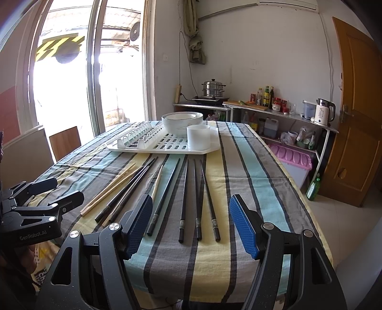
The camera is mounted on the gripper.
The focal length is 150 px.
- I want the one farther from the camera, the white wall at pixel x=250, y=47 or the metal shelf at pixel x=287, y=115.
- The white wall
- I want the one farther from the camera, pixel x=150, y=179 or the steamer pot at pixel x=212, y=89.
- The steamer pot at pixel x=212, y=89
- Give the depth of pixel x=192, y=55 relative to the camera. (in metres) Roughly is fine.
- 1.66 m
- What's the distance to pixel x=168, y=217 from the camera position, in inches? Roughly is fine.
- 9 in
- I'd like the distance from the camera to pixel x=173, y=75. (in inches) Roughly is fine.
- 62 in
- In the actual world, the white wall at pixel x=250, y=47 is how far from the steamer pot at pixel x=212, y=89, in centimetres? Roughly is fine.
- 79 cm
